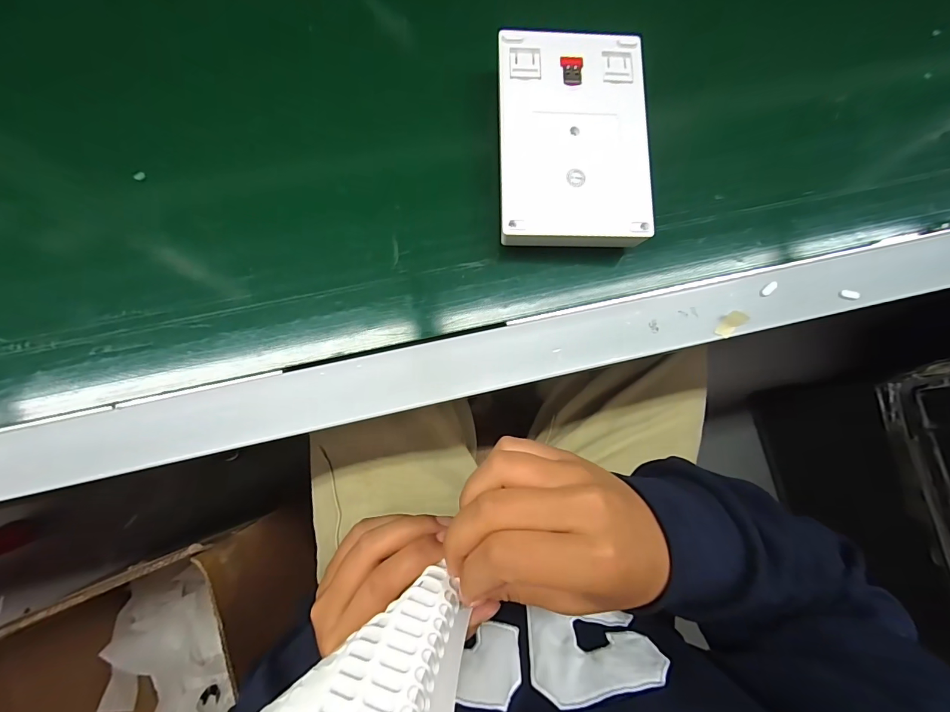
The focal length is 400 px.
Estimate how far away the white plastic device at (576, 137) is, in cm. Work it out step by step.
Edges: (575, 32), (575, 246)
Actual span ~ 14.5 cm
Apparent span = 246 - 32 = 214 px
Distance from the camera = focal length * actual span / apparent span = 400 * 14.5 / 214 = 27.1 cm
